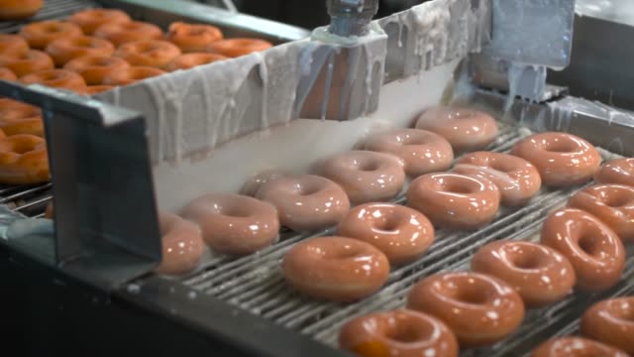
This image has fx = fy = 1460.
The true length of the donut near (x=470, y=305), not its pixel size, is 0.088 m.
